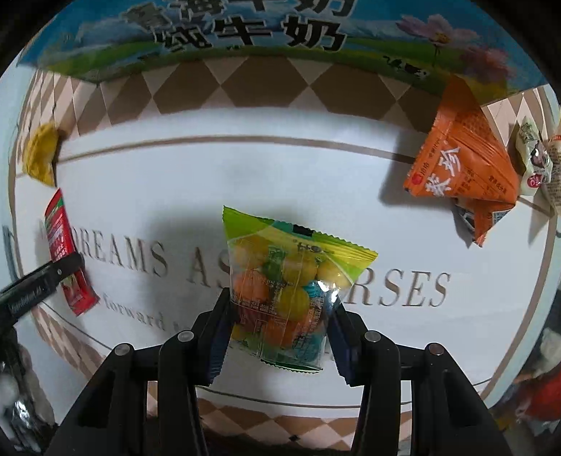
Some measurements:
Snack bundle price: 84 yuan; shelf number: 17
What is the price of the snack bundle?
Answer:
The snack bundle costs 84 yuan.
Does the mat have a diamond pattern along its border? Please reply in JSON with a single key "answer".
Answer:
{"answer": "yes"}
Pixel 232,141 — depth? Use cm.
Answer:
13.1 cm
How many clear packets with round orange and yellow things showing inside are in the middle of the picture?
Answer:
There is one such packet in the middle.
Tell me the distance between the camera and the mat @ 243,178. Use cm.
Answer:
13.4 cm
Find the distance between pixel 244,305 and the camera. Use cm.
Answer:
9.4 cm
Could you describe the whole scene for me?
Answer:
A pale mat with printed lettering and a brown diamond-patterned border lies under several small packaged items. A clear packet of round orange and yellow pieces sits near the middle between dark gripper fingers, with an orange wrapper to the right and a red one to the left. Part of a blue package with Chinese characters shows along the top edge.
